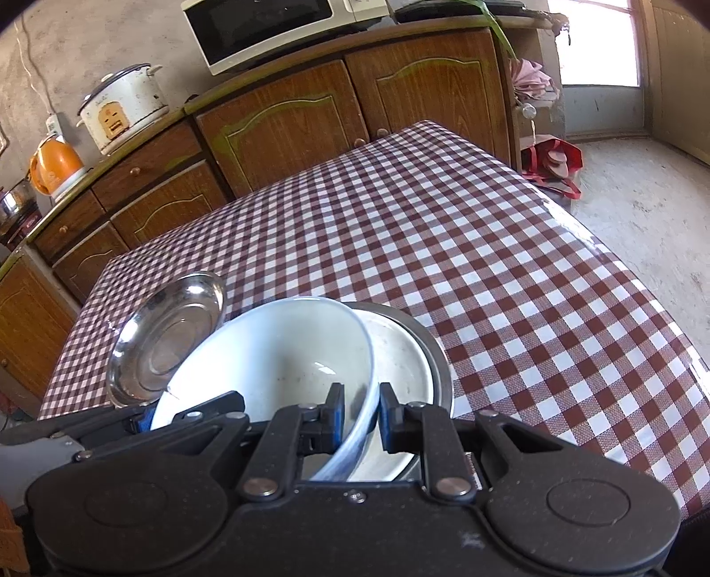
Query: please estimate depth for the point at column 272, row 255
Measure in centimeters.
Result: 45 cm.
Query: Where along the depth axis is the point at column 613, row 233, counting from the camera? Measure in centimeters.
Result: 85 cm.
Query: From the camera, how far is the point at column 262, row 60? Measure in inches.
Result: 25 in.
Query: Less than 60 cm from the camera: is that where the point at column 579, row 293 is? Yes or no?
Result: Yes.
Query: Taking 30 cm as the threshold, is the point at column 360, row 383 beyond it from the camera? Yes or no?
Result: No.
